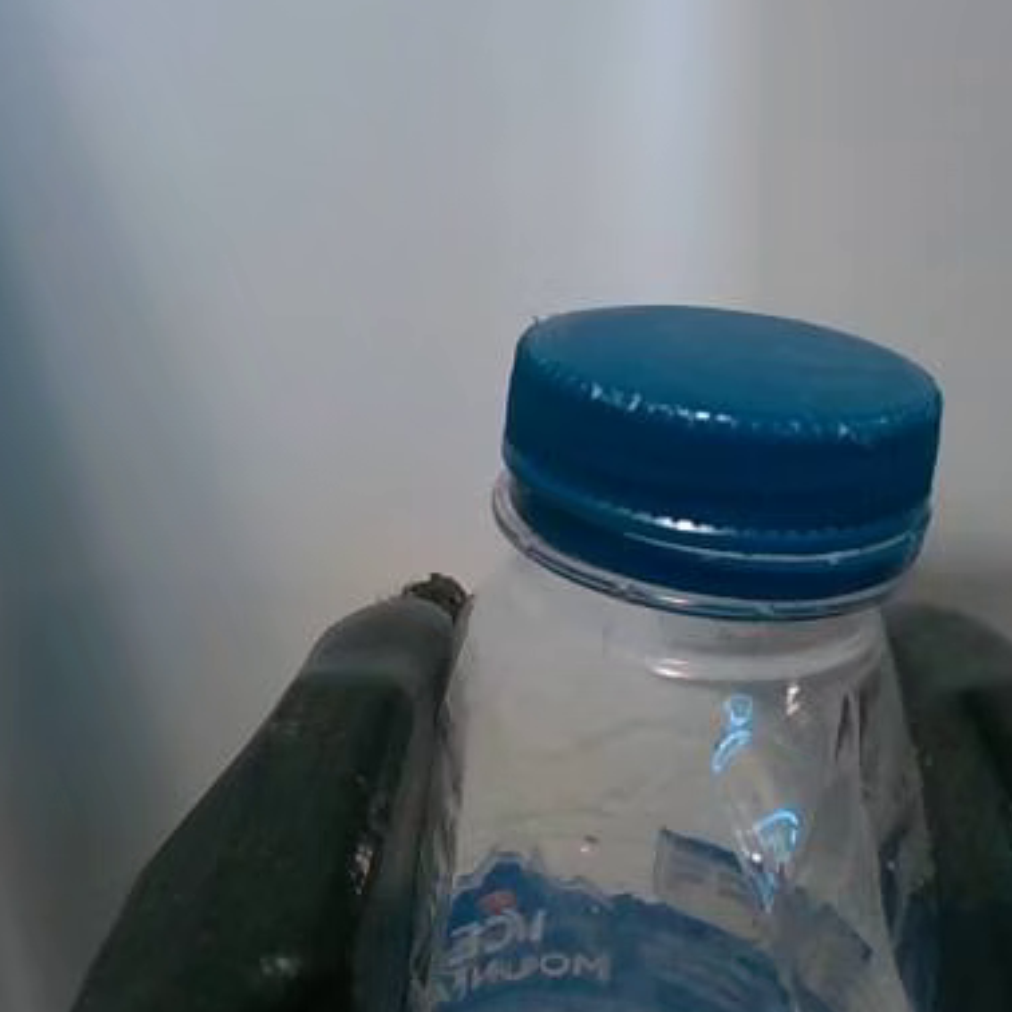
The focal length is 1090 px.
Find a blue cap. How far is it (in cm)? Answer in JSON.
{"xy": [726, 443], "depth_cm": 6.6}
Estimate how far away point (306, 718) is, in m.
0.073
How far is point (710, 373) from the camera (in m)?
0.072
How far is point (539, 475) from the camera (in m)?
0.073
